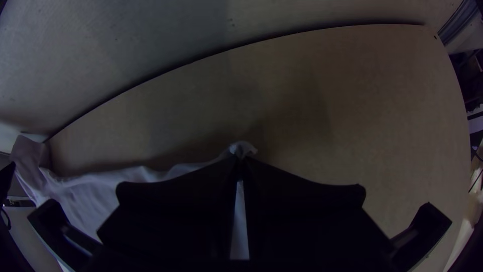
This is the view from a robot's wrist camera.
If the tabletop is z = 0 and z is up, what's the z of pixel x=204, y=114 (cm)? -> 0.0
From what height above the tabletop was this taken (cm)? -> 12.0
